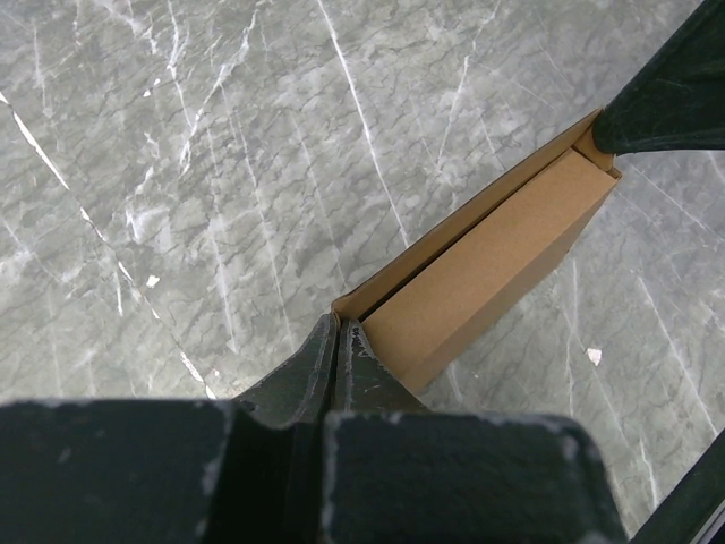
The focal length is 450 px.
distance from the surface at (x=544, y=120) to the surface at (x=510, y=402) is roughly 18.2 centimeters
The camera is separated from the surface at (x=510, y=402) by 23.2 centimeters.
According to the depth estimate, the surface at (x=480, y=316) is 17.1 centimeters from the camera.
